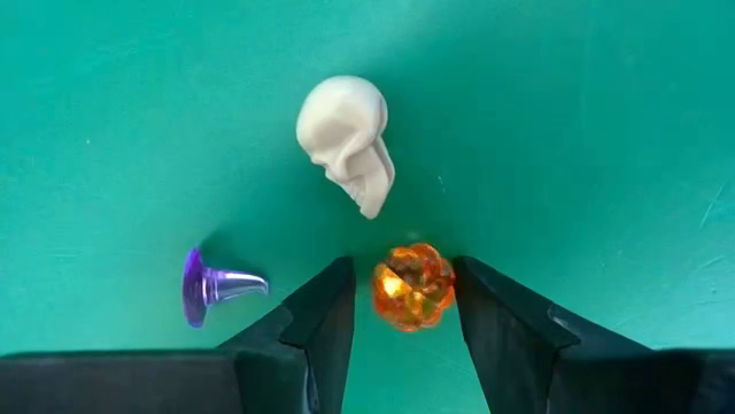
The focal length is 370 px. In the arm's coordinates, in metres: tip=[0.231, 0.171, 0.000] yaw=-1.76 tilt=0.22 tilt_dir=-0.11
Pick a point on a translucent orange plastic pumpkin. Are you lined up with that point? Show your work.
Translucent orange plastic pumpkin: pixel (410, 285)
Spot straight below the gripper: (405, 275)
Gap right in the picture ~ 0.000 m
Gap up in the picture ~ -0.001 m
Picture right, in the arm's axes = (cos(yaw), sin(yaw)) = (cos(-1.76), sin(-1.76)) = (-0.188, -0.982)
Picture up, in the arm's axes = (-sin(yaw), cos(yaw)) = (0.982, -0.188)
Move = gap right * picture right + gap up * picture up = 0.000 * (-0.188, -0.982) + (-0.001) * (0.982, -0.188) = (-0.001, 0.000) m
New position = tip + move = (0.231, 0.171) + (-0.001, 0.000) = (0.230, 0.171) m
Length of the move = sqrt((-0.001)**2 + 0.000**2) = 0.001 m
Lined up (within 0.02 m)? 0.001 < 0.02, so yes
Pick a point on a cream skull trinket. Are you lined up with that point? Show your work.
Cream skull trinket: pixel (348, 140)
Spot straight below the gripper: (405, 275)
Gap right in the picture ~ -0.015 m
Gap up in the picture ~ 0.038 m
Picture right, in the arm's axes = (cos(yaw), sin(yaw)) = (cos(-1.76), sin(-1.76)) = (-0.188, -0.982)
Picture up, in the arm's axes = (-sin(yaw), cos(yaw)) = (0.982, -0.188)
Move = gap right * picture right + gap up * picture up = -0.015 * (-0.188, -0.982) + 0.038 * (0.982, -0.188) = (0.040, 0.008) m
New position = tip + move = (0.231, 0.171) + (0.040, 0.008) = (0.271, 0.179) m
Length of the move = sqrt(0.040**2 + 0.008**2) = 0.041 m
Lined up (within 0.02 m)? 0.041 >= 0.02, so no
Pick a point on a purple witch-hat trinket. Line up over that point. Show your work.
Purple witch-hat trinket: pixel (213, 285)
Spot straight below the gripper: (405, 275)
Gap right in the picture ~ -0.055 m
Gap up in the picture ~ -0.001 m
Picture right, in the arm's axes = (cos(yaw), sin(yaw)) = (cos(-1.76), sin(-1.76)) = (-0.188, -0.982)
Picture up, in the arm's axes = (-sin(yaw), cos(yaw)) = (0.982, -0.188)
Move = gap right * picture right + gap up * picture up = -0.055 * (-0.188, -0.982) + (-0.001) * (0.982, -0.188) = (0.009, 0.054) m
New position = tip + move = (0.231, 0.171) + (0.009, 0.054) = (0.240, 0.225) m
Length of the move = sqrt(0.009**2 + 0.054**2) = 0.055 m
Lined up before moving (within 0.02 m)? 0.055 >= 0.02, so no
